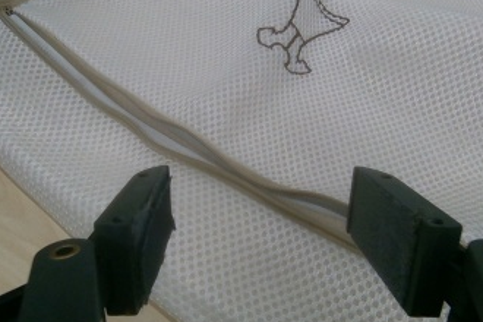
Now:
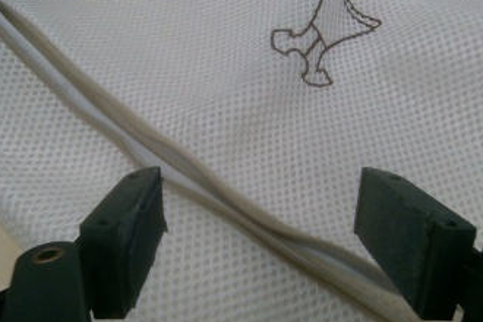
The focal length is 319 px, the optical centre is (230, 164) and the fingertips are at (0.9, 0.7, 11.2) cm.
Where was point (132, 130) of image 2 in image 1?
[142, 116]
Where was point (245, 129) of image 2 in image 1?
[239, 110]
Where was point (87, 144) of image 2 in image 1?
[103, 128]
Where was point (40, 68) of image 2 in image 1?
[59, 66]
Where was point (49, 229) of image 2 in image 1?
[78, 196]
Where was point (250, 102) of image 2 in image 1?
[243, 87]
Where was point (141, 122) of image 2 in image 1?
[150, 108]
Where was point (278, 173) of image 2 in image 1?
[270, 145]
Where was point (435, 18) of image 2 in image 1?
[393, 14]
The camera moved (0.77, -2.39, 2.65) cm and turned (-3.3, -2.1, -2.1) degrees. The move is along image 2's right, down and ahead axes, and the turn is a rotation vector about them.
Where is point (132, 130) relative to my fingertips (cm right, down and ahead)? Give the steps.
Match in image 1: (142, 116)
Lens distortion: small
With the camera's turn undone = (142, 116) rotated by (3.3, 2.1, 2.1) degrees = (156, 95)
Shift in y = 95 - 130 = -35 px
Pixels from centre = 95 - 164 = -69 px
Depth = (focal length * move down - pixels from centre * move ahead) / shift = (319 * (-2.39) - (-69) * 2.65) / (-35) = (-762.41 - (-182.85)) / (-35) = -579.56 / (-35) = 16.6 cm
Right of the camera = (x - centre x) * depth / focal length = (132 - 230) * 16.6 / 319 = -5.1 cm
Down from the camera = (y - centre y) * depth / focal length = (130 - 164) * 16.6 / 319 = -1.8 cm
Offset = (right, down, depth) - fingertips = (-5.1, -1.8, 16.6) - (0.9, 0.7, 11.2) = (-6.0, -2.5, 5.4) cm
Between the fingers? no
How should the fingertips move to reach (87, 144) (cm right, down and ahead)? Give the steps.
Match in image 1: (103, 128)
Lens distortion: small
With the camera's turn undone = (103, 128) rotated by (3.3, 2.1, 2.1) degrees = (117, 105)
Shift in y = 105 - 144 = -39 px
Pixels from centre = 105 - 164 = -59 px
Depth = (focal length * move down - pixels from centre * move ahead) / shift = (319 * (-2.39) - (-59) * 2.65) / (-39) = (-762.41 - (-156.35)) / (-39) = -606.06 / (-39) = 15.5 cm
Right of the camera = (x - centre x) * depth / focal length = (87 - 230) * 15.5 / 319 = -6.9 cm
Down from the camera = (y - centre y) * depth / focal length = (144 - 164) * 15.5 / 319 = -1.0 cm
Offset = (right, down, depth) - fingertips = (-6.9, -1.0, 15.5) - (0.9, 0.7, 11.2) = (-7.8, -1.7, 4.3) cm
Between the fingers? no
